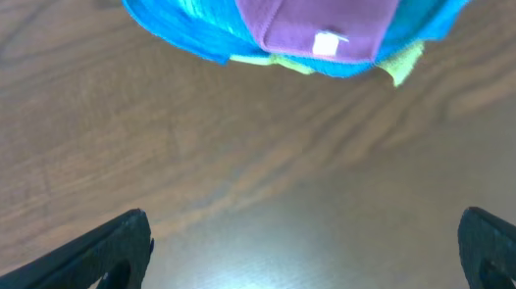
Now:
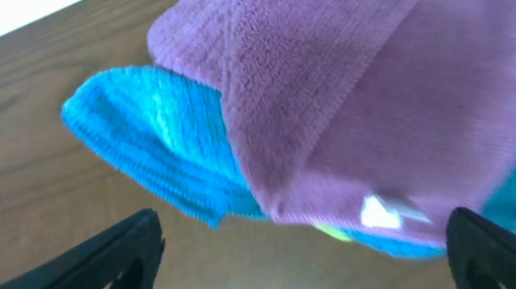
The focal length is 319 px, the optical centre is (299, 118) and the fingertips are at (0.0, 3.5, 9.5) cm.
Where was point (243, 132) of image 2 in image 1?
out of view
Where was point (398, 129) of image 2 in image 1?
out of view
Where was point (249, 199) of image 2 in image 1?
[244, 46]
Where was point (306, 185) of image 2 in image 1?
[280, 29]
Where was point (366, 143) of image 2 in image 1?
out of view
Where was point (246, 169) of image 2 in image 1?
[245, 12]
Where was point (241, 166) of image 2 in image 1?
[242, 11]
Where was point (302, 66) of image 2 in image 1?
out of view
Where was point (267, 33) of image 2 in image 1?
out of view
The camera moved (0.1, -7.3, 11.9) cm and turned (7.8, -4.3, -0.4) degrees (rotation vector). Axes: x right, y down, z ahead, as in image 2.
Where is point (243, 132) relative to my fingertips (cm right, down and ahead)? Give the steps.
Same point in image 1: out of view, so can't triangulate
Depth by eye ≈ 16.6 cm
Right of the camera = (x - centre x) * depth / focal length = (243 - 299) * 16.6 / 319 = -2.9 cm
Down from the camera = (y - centre y) * depth / focal length = (132 - 118) * 16.6 / 319 = 0.7 cm
Offset = (right, down, depth) - fingertips = (-2.9, 0.7, 16.6) - (0.0, 3.5, 9.5) = (-2.9, -2.8, 7.1) cm
Between the fingers? no
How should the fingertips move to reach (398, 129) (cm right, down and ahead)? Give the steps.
Same point in image 1: out of view, so can't triangulate
Depth by eye ≈ 15.0 cm
Right of the camera = (x - centre x) * depth / focal length = (398 - 299) * 15.0 / 319 = 4.7 cm
Down from the camera = (y - centre y) * depth / focal length = (129 - 118) * 15.0 / 319 = 0.5 cm
Offset = (right, down, depth) - fingertips = (4.7, 0.5, 15.0) - (0.0, 3.5, 9.5) = (4.7, -3.0, 5.5) cm
Between the fingers? no
